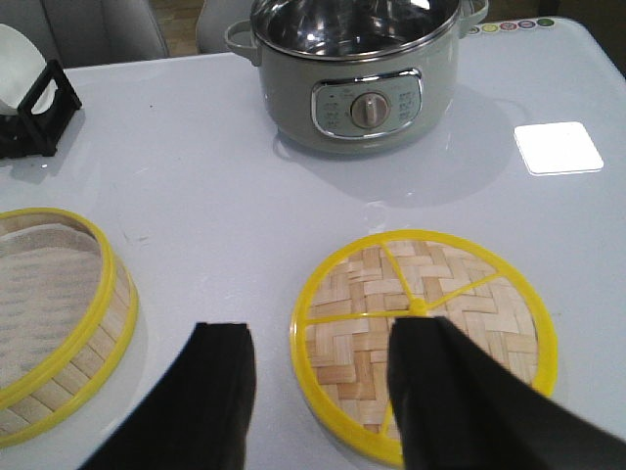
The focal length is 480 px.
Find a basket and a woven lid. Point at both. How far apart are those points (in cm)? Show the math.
Basket: pixel (68, 293), depth ≈ 45.8 cm
Woven lid: pixel (387, 276), depth ≈ 43.4 cm
Offset across the image ≈ 29.8 cm
Depth offset = 45.8 - 43.4 = 2.4 cm
Distance = sqrt(offset across the image^2 + depth offset^2) = sqrt(29.8^2 + 2.4^2) = 29.9 cm
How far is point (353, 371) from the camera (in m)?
0.386
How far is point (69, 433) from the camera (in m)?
0.404
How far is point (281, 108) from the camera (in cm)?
55.8
